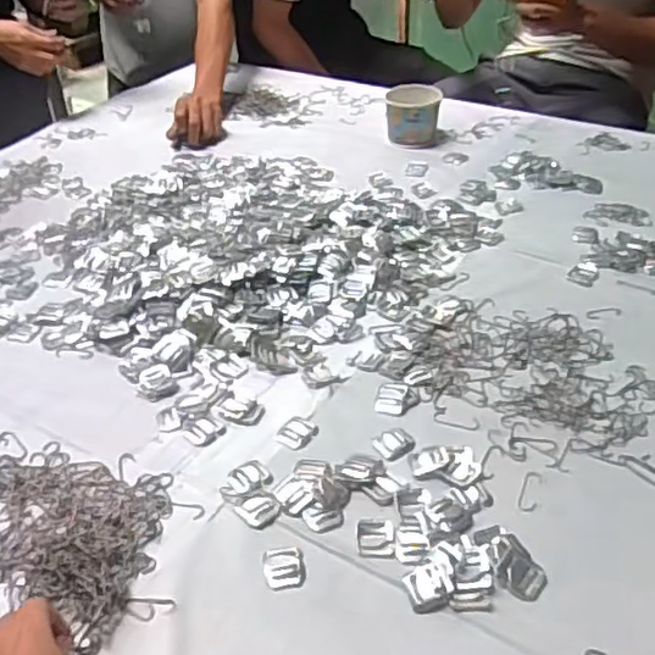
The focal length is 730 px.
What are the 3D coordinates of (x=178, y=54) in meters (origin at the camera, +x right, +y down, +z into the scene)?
(-0.340, -0.624, 1.682)

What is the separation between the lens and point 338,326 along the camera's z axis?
0.813 m

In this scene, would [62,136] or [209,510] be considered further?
[62,136]

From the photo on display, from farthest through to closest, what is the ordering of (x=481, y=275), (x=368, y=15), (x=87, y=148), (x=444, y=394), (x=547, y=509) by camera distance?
(x=368, y=15) > (x=87, y=148) > (x=481, y=275) > (x=444, y=394) > (x=547, y=509)

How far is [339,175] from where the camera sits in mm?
1138

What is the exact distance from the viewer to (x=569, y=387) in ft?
2.382

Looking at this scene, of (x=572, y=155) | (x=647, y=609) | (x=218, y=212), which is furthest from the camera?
(x=572, y=155)

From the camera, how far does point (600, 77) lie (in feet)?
4.753

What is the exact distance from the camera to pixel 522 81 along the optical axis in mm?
1491

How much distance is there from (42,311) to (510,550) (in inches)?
24.04

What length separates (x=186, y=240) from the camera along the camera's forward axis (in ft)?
3.210

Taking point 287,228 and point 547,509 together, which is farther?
point 287,228

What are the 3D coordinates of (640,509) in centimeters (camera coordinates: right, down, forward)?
(26.1, 15.1, 60.5)

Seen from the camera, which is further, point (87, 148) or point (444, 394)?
point (87, 148)

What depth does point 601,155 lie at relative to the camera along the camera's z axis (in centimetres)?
115.6

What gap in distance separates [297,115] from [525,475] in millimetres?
929

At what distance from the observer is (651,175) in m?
1.087

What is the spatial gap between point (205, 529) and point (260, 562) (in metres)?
0.059

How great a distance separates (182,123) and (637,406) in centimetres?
87.9

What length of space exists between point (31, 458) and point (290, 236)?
400 millimetres

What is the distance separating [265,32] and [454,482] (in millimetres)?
1323

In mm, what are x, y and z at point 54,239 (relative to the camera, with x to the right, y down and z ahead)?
(-376, -121, 1009)

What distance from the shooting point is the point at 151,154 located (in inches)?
49.20
